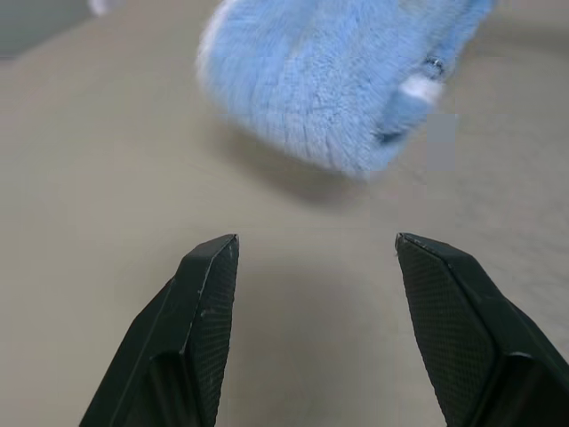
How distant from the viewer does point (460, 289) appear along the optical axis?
6.9 centimetres

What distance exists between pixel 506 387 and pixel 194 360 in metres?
0.055

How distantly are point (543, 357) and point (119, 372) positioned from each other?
0.234 ft

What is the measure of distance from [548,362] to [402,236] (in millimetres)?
50

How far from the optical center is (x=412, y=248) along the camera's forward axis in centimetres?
9.4

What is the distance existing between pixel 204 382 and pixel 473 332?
5.2 cm

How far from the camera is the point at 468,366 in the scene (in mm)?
66

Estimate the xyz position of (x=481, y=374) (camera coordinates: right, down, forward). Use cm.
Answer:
(3.5, 2.9, 6.2)

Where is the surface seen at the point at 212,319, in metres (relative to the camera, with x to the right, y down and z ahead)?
(-0.015, 0.022, 0.073)

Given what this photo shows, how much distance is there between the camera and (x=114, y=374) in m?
0.059

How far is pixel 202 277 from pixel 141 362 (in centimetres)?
2.0

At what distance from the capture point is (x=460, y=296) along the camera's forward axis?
0.224 feet

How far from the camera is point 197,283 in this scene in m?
0.072

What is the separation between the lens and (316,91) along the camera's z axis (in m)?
0.147

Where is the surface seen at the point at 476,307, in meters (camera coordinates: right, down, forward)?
(0.036, 0.017, 0.065)

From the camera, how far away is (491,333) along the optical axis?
61 mm

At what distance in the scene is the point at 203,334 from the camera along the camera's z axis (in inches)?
2.67
